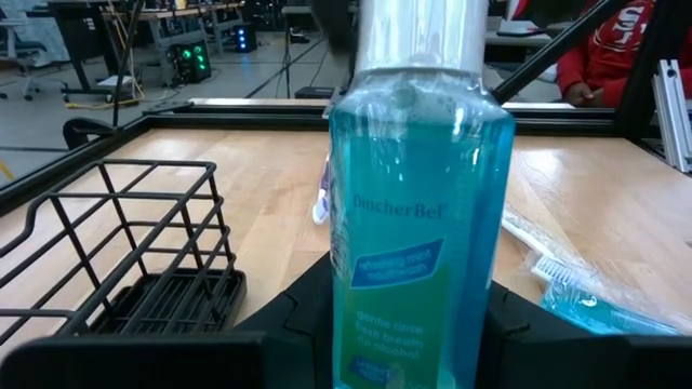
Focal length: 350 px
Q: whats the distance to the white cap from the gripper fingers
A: ~69 mm
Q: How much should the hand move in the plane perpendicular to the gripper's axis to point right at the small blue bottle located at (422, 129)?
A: Right by 1 mm and up by 47 mm
